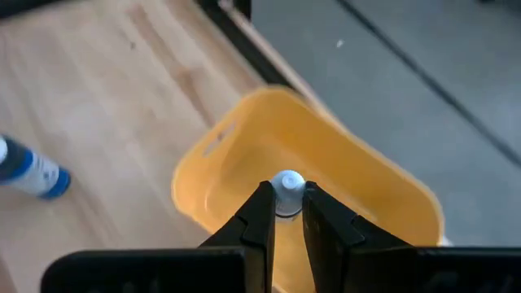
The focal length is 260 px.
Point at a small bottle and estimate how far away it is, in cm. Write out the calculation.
Position in the image: (286, 189)
Edges: (285, 170), (294, 215)
Size in the image = √((294 − 285)² + (215 − 170)²) = 46 px
Real size ≈ 1.8 cm
Distance = focal length × real size ÷ size in the image = 260 × 1.8 ÷ 46 = 10.2 cm
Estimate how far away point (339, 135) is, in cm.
24.4
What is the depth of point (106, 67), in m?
0.331
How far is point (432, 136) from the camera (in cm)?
136.9
